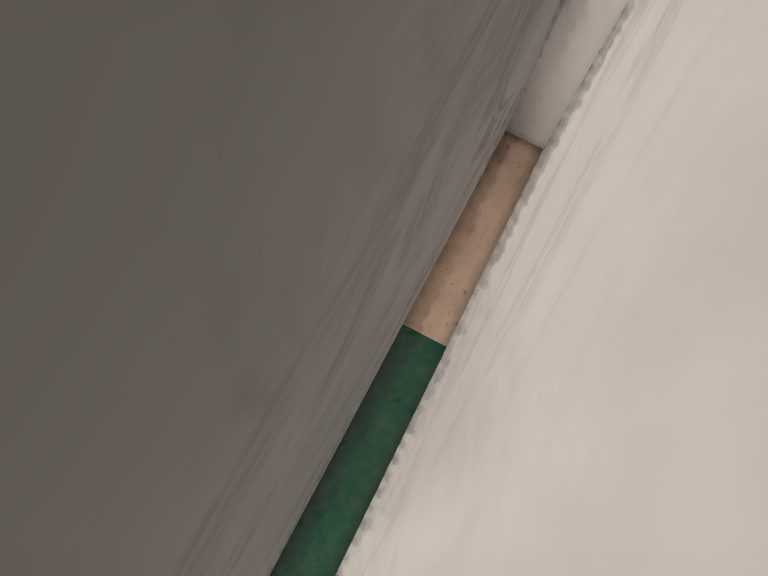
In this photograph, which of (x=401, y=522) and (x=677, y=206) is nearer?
(x=677, y=206)

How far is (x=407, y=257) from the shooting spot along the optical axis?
102.5 centimetres

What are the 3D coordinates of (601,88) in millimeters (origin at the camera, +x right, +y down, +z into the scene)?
(401, -368, 1259)

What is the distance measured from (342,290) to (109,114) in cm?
41.5

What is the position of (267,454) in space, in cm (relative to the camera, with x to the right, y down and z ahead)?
(-10.2, 14.5, 59.6)

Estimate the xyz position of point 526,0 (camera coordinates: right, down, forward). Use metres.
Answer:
(0.175, -0.352, 0.836)

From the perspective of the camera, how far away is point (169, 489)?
1.055ft

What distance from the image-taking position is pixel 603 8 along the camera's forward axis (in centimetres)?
199.0

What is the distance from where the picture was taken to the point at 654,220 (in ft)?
1.26

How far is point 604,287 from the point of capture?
1.389 ft

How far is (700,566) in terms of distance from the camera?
169 millimetres

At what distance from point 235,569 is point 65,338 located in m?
0.76

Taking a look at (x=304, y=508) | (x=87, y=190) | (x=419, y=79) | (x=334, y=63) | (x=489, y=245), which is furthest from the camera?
(x=489, y=245)

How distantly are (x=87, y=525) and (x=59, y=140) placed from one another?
16.4cm

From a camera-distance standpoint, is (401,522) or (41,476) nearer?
(41,476)

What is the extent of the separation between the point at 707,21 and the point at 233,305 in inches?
18.17

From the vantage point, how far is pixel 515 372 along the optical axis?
59.5 centimetres

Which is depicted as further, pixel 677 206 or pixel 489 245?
pixel 489 245

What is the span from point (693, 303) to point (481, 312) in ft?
3.77

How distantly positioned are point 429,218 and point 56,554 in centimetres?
88.5

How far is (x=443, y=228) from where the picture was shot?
5.493 feet

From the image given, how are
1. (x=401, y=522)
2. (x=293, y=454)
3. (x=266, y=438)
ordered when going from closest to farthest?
(x=266, y=438) < (x=293, y=454) < (x=401, y=522)

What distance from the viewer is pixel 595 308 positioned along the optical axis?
1.374 ft
